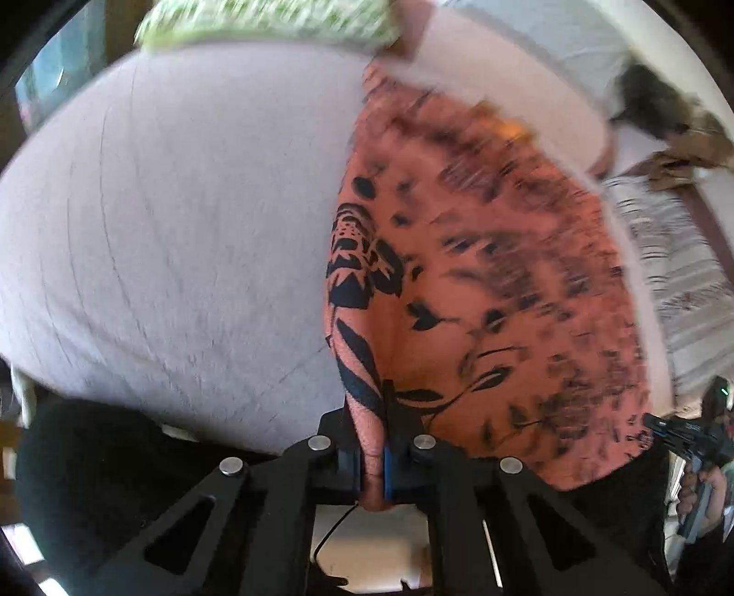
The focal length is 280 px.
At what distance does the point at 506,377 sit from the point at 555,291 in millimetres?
109

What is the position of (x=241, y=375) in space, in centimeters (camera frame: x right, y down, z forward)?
(-8.3, 4.0, 17.4)

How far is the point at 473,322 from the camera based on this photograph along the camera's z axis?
0.612ft

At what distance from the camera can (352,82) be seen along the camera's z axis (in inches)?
11.40

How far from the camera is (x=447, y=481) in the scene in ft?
0.201

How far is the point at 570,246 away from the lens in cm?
25.0

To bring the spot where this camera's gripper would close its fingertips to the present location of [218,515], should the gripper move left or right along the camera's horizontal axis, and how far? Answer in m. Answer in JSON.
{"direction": "left", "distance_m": 0.035}

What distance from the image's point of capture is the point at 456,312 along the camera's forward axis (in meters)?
0.185

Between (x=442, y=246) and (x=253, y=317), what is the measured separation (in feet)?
0.469

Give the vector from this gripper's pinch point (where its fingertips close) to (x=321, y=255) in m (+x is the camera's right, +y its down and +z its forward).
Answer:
(-0.031, -0.078, 0.066)

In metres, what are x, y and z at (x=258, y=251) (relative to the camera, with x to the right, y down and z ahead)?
(-0.074, -0.044, 0.185)

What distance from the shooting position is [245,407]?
6.74 inches

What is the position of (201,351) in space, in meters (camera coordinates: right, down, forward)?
(-0.112, 0.025, 0.170)

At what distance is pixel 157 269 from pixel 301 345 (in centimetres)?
12.6

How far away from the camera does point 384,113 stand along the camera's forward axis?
22.8 centimetres

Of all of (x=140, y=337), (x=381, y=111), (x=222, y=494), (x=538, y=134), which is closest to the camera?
(x=222, y=494)

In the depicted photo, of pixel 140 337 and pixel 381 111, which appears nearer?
pixel 140 337

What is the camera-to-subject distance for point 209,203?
7.30 inches

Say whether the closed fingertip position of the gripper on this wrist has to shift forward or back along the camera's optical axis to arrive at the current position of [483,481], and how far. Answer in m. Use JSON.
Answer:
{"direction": "back", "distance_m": 0.068}

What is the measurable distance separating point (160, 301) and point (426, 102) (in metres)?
0.331

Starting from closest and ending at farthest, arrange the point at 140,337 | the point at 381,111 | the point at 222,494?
1. the point at 222,494
2. the point at 140,337
3. the point at 381,111

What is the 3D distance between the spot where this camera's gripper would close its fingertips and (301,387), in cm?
6.5

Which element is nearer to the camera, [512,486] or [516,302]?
[512,486]

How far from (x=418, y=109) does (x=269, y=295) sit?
251 millimetres

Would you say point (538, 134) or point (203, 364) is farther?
point (538, 134)

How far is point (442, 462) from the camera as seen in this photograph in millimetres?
68

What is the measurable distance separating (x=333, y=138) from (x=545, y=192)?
25.3cm
